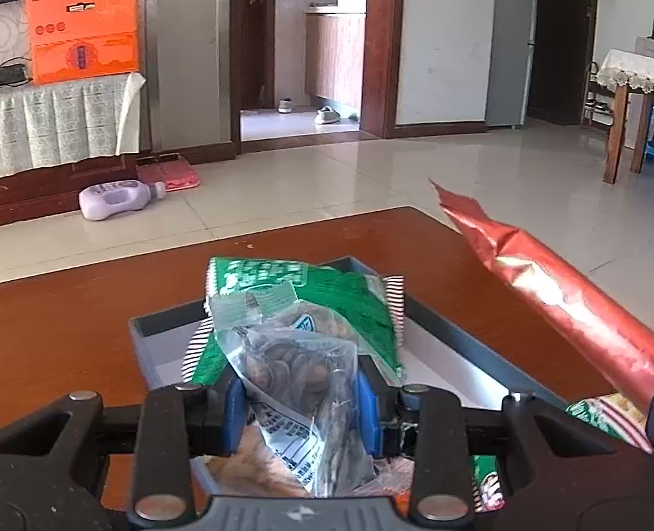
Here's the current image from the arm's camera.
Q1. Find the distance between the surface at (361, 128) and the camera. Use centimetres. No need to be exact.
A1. about 302 centimetres

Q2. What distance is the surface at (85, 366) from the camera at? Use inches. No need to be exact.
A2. about 12 inches

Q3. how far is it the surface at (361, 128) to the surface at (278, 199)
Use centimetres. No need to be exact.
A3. about 138 centimetres

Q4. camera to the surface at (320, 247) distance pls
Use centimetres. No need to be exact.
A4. about 48 centimetres

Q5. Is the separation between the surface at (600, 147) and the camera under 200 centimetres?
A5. no

